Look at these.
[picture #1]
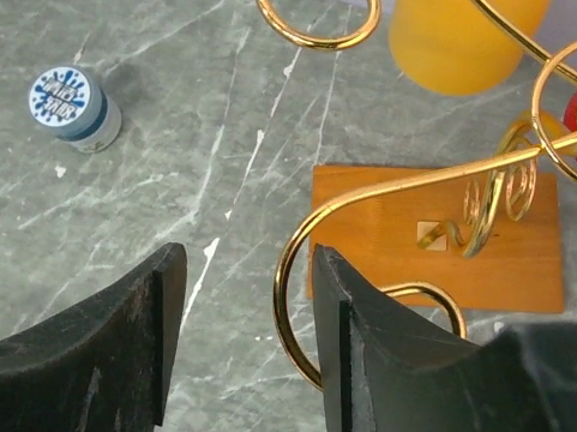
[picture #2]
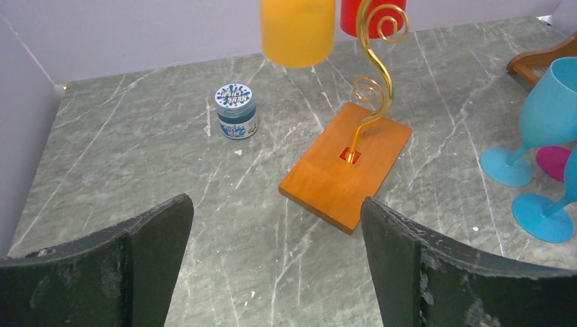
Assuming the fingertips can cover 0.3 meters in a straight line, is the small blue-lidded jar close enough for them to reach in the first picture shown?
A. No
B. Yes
A.

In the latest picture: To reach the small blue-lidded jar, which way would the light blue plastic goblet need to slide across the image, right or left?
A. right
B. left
B.

